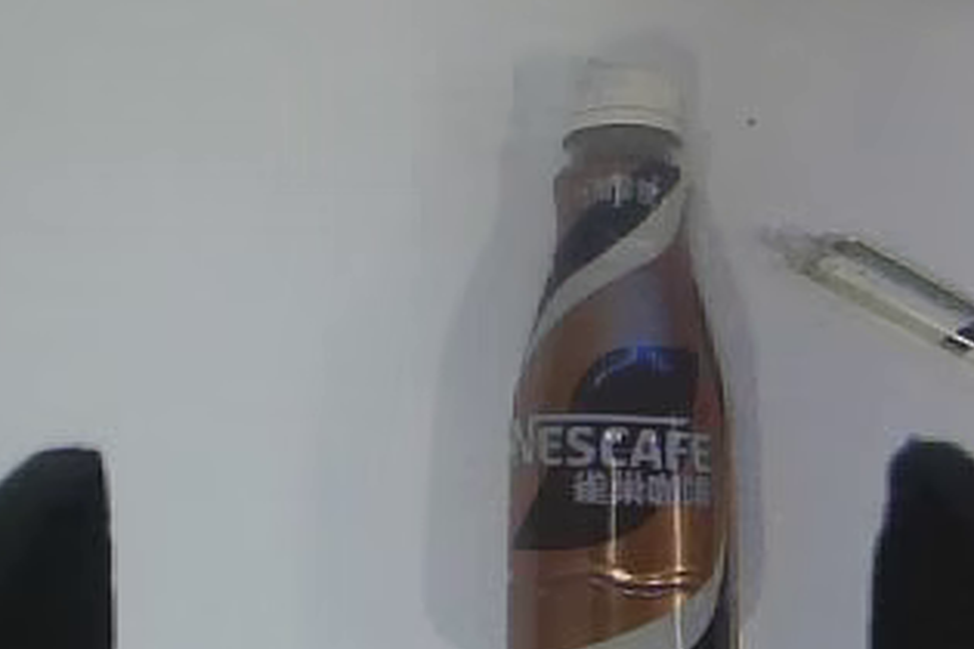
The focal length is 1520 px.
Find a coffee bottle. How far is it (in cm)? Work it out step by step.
Location: (619, 437)
Edges: (514, 390), (728, 390)
Size in pixels = 728 - 514 = 214 px
Physical size ≈ 5.4 cm
Distance from the camera = focal length · physical size / size in pixels = 1520 · 5.4 / 214 = 38.4 cm
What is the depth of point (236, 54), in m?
0.45
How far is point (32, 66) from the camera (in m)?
0.44
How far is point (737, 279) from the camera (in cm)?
43.6
